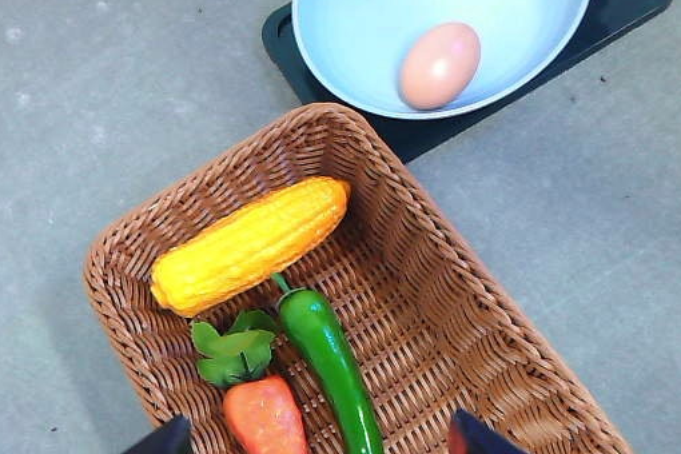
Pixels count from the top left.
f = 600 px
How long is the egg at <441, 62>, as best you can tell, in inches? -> 2.8 in
